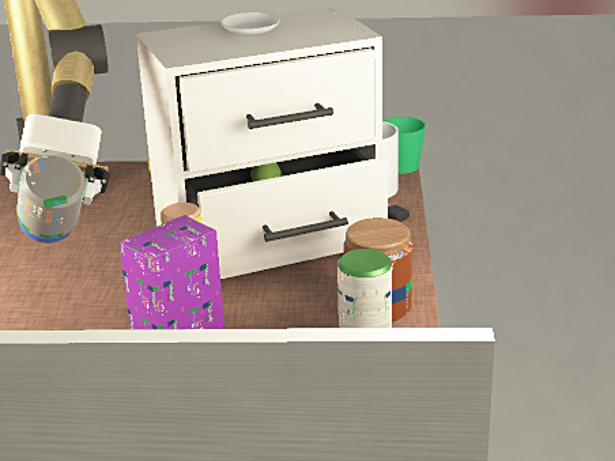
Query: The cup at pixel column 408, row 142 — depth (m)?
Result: 1.73
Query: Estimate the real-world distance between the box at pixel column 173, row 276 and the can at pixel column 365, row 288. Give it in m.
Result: 0.23
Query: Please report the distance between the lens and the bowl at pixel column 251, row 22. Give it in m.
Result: 1.51
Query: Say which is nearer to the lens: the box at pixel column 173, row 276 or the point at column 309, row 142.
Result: box at pixel column 173, row 276
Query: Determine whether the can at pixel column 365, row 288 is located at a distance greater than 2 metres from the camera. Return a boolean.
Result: False
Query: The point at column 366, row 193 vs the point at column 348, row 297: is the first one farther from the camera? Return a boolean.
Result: True
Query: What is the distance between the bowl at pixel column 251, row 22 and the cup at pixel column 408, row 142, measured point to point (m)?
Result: 0.37
